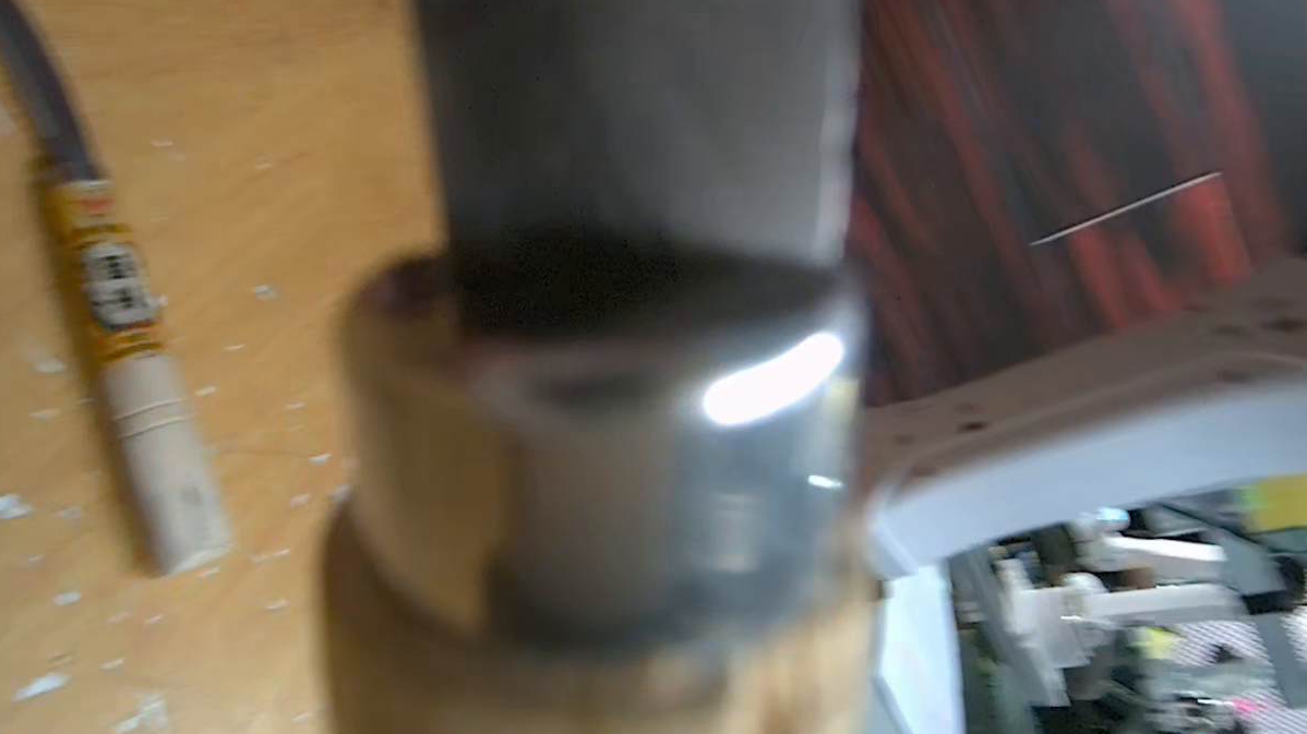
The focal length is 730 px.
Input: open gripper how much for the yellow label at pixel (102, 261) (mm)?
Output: 26mm
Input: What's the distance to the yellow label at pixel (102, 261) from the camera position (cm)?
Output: 24.3cm
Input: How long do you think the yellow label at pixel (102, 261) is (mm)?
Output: 59mm
